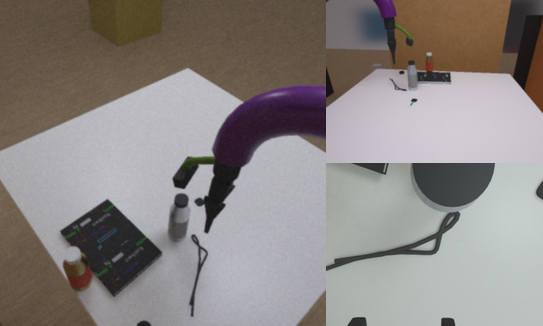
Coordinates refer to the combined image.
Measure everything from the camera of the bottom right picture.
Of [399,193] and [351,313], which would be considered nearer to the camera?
[399,193]

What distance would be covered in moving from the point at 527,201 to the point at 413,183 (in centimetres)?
15.0

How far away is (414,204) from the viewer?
0.209m

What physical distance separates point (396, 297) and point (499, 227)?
0.512 feet

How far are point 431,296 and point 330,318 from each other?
0.481ft

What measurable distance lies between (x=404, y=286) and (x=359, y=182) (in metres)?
0.135

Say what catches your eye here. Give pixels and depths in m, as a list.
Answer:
- bottle [450, 183]: 0.070 m

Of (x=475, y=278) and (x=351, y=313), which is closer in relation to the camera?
(x=475, y=278)

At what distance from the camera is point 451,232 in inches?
8.52

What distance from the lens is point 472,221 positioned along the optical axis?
212 mm

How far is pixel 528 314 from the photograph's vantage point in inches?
9.67

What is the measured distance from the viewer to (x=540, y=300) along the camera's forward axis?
0.783 ft

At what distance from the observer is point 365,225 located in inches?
8.59

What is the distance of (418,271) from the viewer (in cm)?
23.3

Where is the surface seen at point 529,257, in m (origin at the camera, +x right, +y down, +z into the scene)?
(0.114, 0.015, 0.222)

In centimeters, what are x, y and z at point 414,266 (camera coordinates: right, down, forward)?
(-2.5, 2.8, 23.1)

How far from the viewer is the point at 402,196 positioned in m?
0.206

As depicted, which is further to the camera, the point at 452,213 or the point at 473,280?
the point at 473,280
